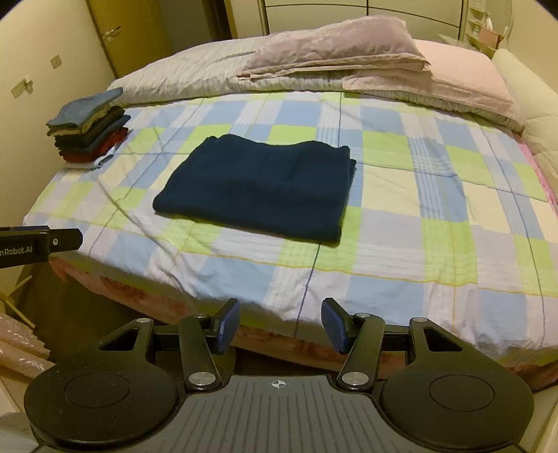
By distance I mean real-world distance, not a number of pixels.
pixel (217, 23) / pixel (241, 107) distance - 346.7 centimeters
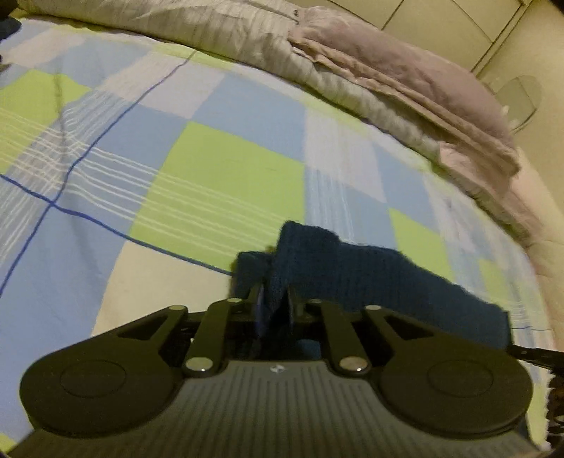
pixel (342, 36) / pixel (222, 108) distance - 34.3 centimeters
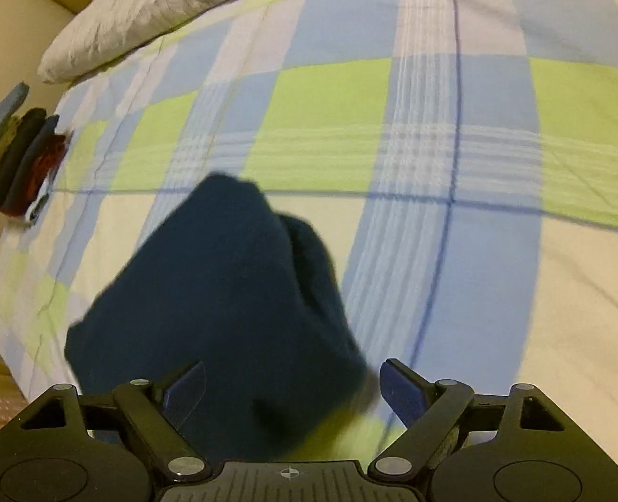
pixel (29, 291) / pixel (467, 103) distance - 83.4 centimeters
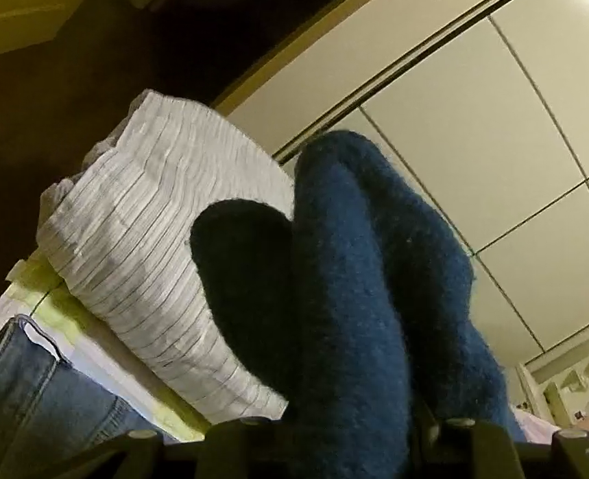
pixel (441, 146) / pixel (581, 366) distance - 154.4 centimeters
